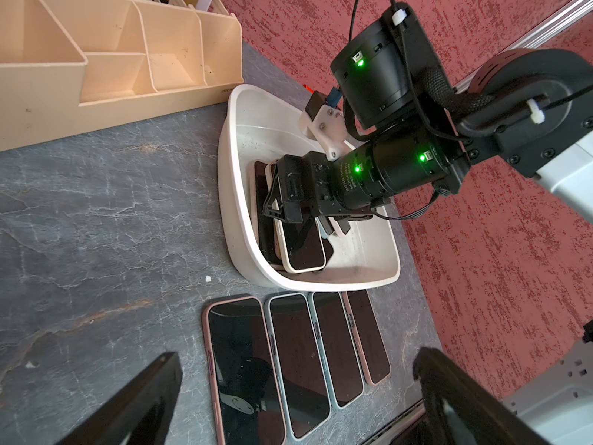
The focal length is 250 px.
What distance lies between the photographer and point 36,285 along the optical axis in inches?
7.59

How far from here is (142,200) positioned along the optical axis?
0.887 ft

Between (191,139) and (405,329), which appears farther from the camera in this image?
(405,329)

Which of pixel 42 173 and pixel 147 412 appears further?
pixel 42 173

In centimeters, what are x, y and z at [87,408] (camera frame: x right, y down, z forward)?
(-15.4, 12.8, 18.7)

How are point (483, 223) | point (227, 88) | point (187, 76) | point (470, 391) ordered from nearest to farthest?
point (470, 391), point (187, 76), point (227, 88), point (483, 223)

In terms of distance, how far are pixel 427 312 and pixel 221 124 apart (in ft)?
2.167

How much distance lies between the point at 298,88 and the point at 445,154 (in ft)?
1.737

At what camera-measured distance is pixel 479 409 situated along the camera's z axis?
65 millimetres

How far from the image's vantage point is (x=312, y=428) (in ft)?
0.980

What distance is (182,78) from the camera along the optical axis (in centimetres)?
33.6

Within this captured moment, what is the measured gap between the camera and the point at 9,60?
0.691 feet

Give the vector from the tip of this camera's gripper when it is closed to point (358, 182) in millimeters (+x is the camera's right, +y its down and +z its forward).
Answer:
(59, -87, 150)

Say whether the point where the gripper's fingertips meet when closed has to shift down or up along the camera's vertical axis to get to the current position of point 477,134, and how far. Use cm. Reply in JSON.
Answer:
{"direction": "up", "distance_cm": 10.8}

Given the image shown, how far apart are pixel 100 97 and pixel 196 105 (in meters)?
0.121

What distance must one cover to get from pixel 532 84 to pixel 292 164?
195 mm

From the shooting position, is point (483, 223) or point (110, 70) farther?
point (483, 223)

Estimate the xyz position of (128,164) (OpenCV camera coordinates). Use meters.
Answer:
(-0.183, -0.059, 0.275)

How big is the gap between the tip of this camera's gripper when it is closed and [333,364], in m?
0.300

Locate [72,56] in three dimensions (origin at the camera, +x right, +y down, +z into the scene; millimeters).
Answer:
(-168, -117, 188)

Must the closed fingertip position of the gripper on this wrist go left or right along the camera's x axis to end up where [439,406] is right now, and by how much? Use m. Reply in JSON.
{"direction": "right", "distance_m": 0.047}

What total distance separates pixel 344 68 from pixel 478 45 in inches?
29.12

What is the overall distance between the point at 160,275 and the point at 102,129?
159 mm

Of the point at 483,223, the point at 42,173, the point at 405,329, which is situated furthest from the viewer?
the point at 483,223

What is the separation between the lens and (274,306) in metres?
0.327

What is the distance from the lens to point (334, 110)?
0.292 m

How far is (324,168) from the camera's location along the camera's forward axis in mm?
273
